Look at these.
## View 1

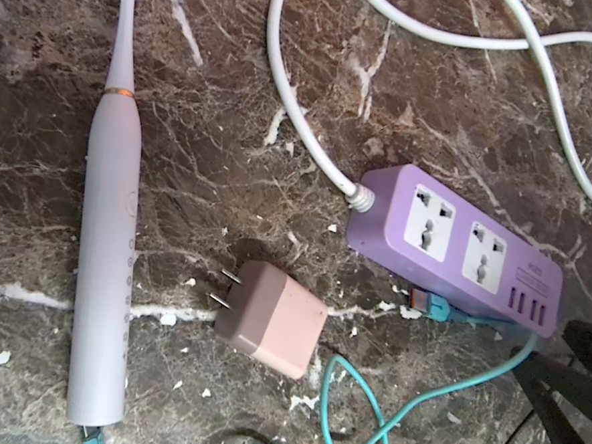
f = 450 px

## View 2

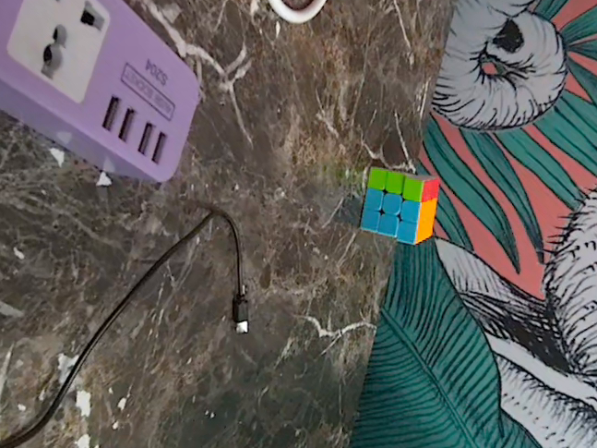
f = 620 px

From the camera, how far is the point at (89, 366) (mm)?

298 mm

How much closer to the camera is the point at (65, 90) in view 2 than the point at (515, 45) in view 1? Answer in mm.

152 mm

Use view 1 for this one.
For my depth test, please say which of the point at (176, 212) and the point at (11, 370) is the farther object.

the point at (176, 212)

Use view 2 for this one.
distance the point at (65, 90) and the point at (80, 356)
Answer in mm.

122 mm

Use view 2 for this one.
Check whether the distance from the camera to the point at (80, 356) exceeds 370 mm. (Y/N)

N

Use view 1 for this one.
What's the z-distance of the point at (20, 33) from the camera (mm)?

185 mm

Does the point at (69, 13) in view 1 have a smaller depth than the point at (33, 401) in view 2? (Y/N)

Y

